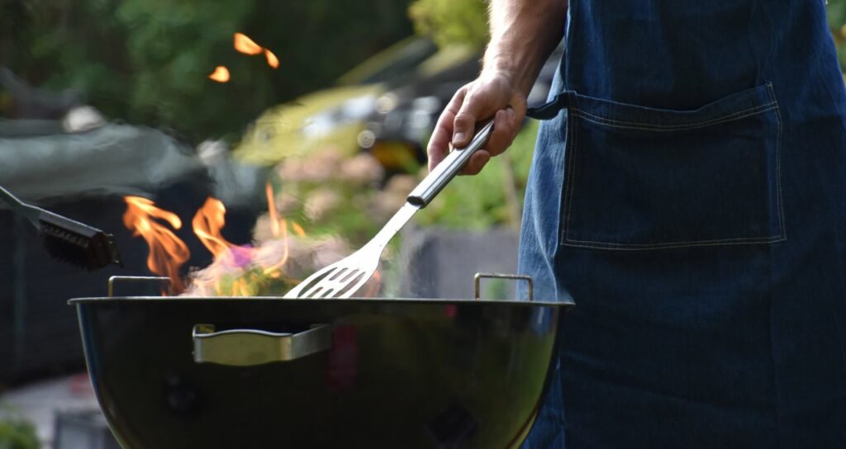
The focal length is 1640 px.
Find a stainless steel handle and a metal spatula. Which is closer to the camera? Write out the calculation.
Stainless steel handle: at (256, 344), depth ≈ 153.6 cm
Metal spatula: at (373, 250), depth ≈ 177.6 cm
Comparison: 153.6 < 177.6
Answer: stainless steel handle
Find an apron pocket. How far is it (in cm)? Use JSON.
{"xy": [672, 173], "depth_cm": 187.9}
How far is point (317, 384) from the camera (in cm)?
157.2
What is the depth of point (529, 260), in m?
2.029
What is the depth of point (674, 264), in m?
1.888
